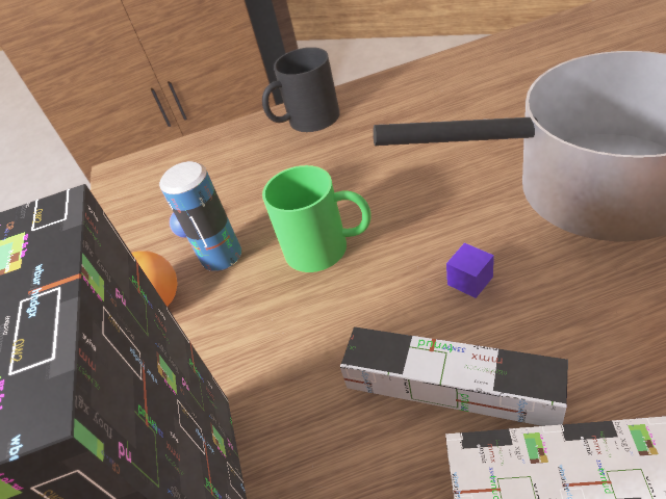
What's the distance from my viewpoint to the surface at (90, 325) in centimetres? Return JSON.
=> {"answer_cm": 27.0}
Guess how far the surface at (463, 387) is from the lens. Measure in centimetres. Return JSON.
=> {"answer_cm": 45.7}
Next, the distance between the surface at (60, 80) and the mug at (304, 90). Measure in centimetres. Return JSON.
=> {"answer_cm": 123.0}
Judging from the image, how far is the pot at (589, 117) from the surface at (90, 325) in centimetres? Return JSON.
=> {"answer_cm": 64.7}
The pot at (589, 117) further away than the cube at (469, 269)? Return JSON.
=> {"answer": true}
